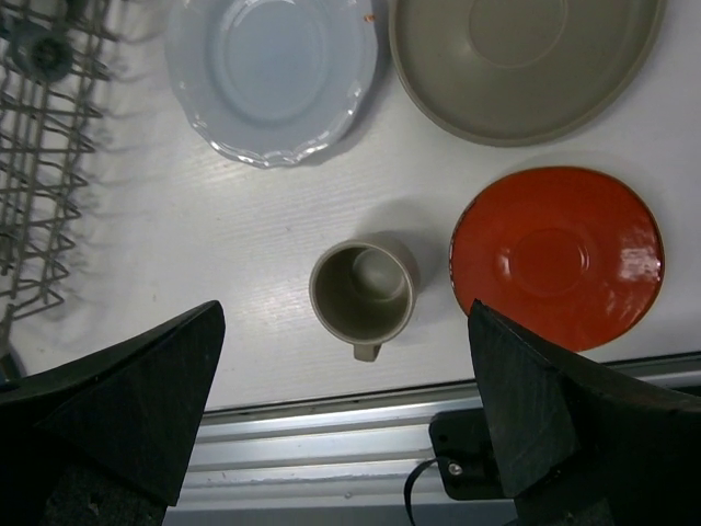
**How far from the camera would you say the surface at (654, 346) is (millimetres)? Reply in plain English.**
273 mm or so.

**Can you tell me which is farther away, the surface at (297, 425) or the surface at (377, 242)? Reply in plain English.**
Looks like the surface at (297, 425).

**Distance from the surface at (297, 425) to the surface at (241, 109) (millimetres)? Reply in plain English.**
The distance is about 255 mm.

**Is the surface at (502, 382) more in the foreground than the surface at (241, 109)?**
Yes

